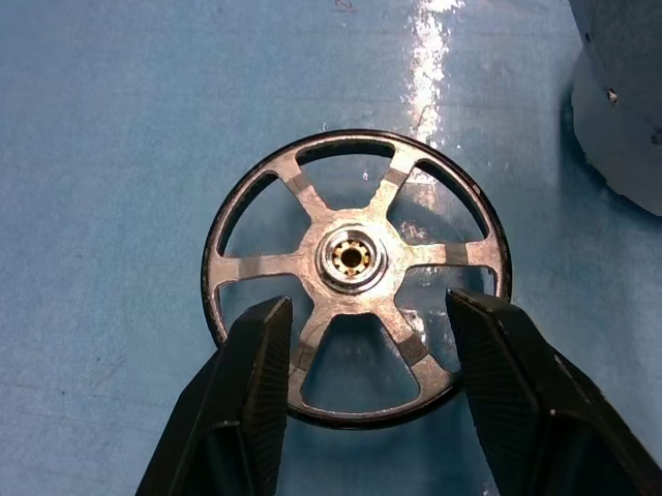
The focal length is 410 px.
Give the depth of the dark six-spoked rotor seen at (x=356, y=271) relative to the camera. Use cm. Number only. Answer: 10.9
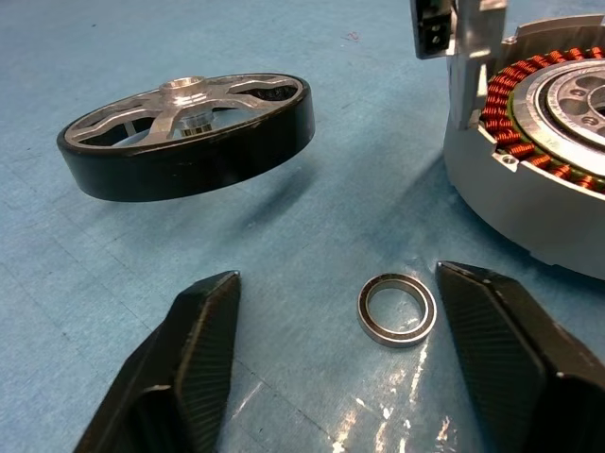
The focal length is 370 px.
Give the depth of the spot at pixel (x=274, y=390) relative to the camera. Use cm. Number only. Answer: 8.8
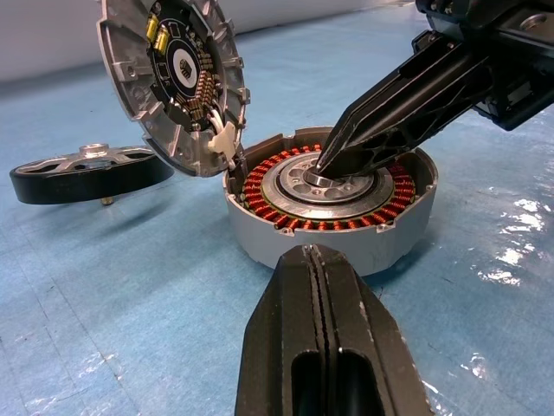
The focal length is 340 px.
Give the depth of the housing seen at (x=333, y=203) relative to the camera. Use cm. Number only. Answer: 13.9
